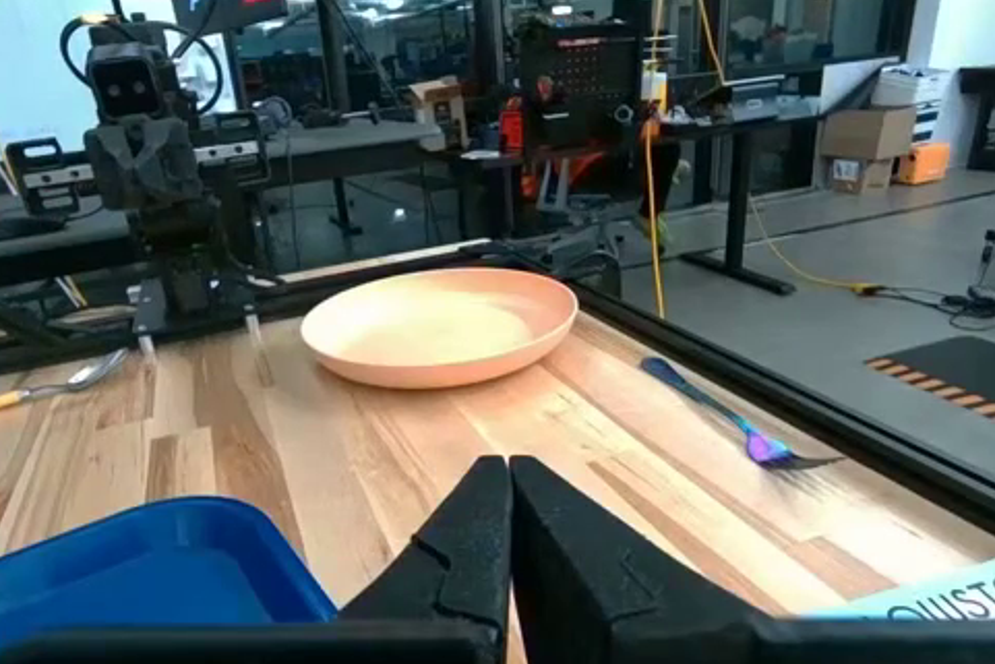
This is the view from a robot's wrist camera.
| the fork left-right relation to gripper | right |
